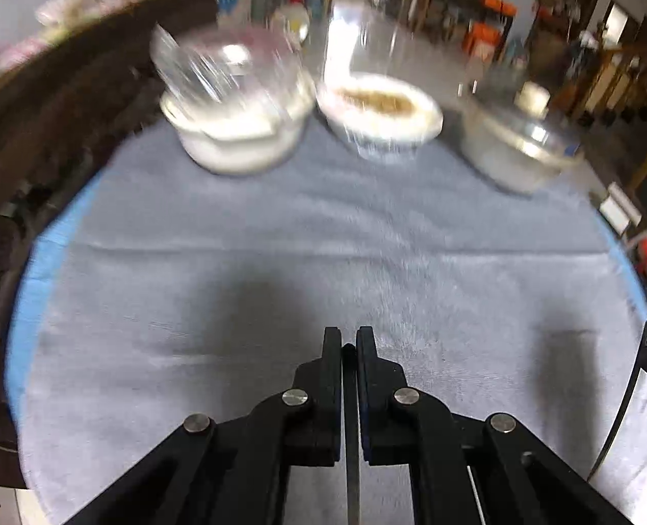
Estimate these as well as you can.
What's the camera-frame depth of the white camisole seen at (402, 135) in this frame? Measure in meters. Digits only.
not visible
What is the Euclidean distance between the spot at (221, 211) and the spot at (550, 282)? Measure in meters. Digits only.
0.401
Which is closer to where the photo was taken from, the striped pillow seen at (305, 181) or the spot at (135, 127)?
not in view
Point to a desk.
(242, 273)
